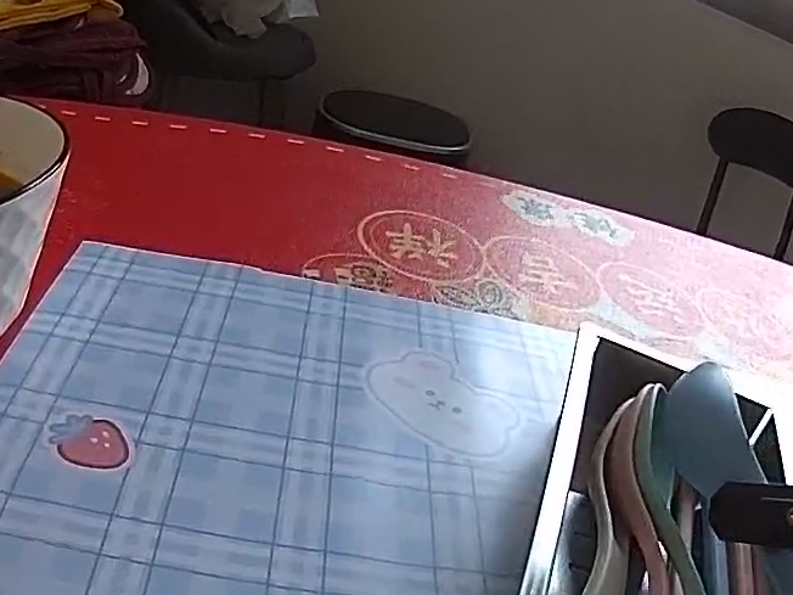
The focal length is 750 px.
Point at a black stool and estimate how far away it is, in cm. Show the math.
Position in the image: (369, 119)
Edges: (320, 108), (470, 140)
Size in pixels = √((470 − 320)² + (140 − 108)²) = 153 px
Physical size ≈ 22.4 cm
Depth = focal length × physical size / size in pixels = 750 × 22.4 / 153 = 109.8 cm
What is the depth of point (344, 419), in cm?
28.1
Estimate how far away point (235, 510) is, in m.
0.23
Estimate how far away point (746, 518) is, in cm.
20.0
